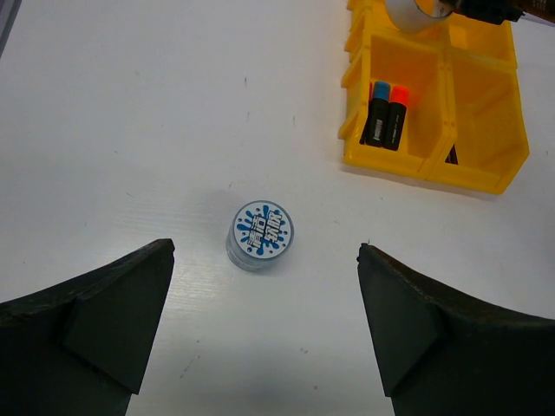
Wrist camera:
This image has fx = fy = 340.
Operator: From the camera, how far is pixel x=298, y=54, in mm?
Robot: Close to 506 millimeters.
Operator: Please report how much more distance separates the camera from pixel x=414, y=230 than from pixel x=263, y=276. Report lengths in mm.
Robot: Roughly 62 millimeters.
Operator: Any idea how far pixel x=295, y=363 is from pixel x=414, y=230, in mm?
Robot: ~234 millimeters
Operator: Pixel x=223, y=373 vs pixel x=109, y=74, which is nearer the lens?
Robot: Should be pixel x=223, y=373.
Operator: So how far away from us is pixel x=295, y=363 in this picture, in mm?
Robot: Roughly 377 millimeters.
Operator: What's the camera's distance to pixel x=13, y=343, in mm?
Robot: Looks like 61 millimeters.
